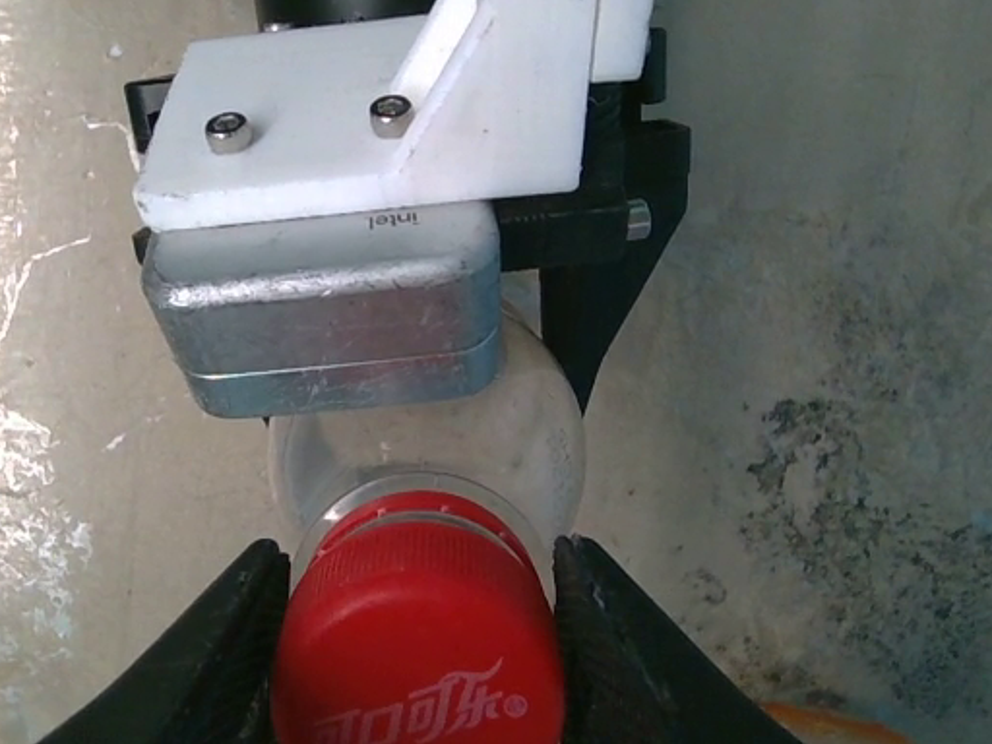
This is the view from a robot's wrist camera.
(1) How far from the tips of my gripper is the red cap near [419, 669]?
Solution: The straight-line distance between the gripper tips and the red cap near [419, 669] is 0.8 inches.
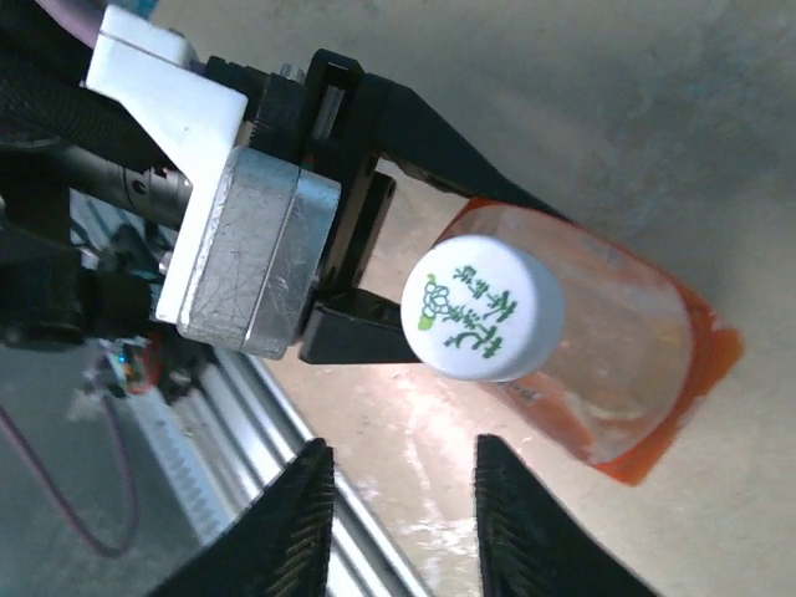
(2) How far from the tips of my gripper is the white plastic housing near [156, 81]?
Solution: The straight-line distance between the gripper tips and the white plastic housing near [156, 81] is 3.5 inches.
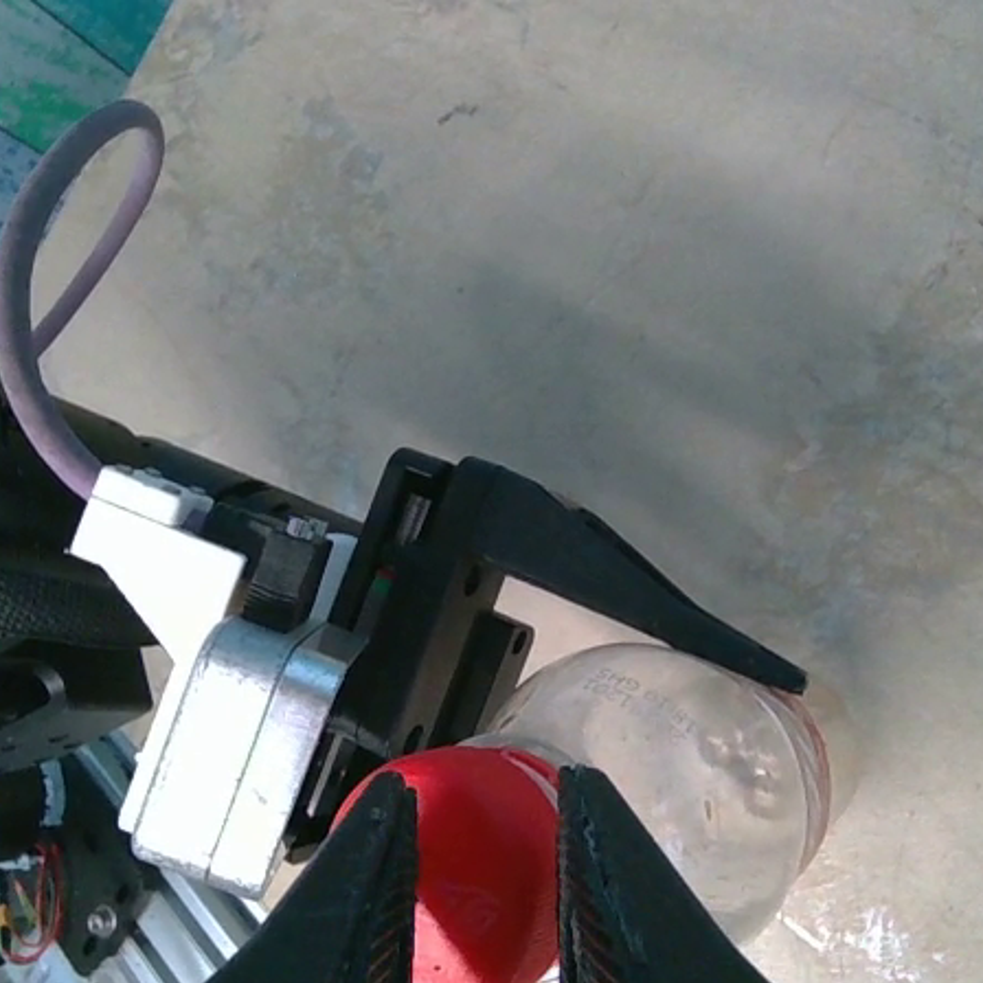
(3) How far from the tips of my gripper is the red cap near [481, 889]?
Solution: The straight-line distance between the gripper tips and the red cap near [481, 889] is 0.4 inches.
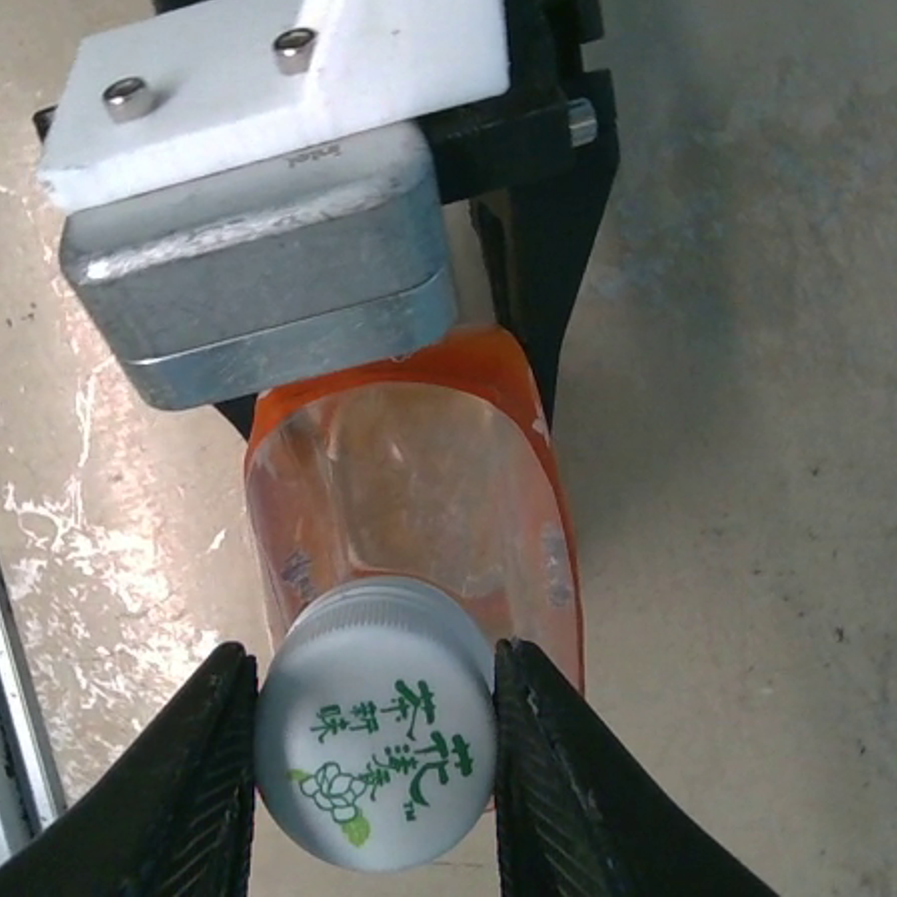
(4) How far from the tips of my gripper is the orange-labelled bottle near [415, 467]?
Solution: The straight-line distance between the gripper tips and the orange-labelled bottle near [415, 467] is 2.5 inches.
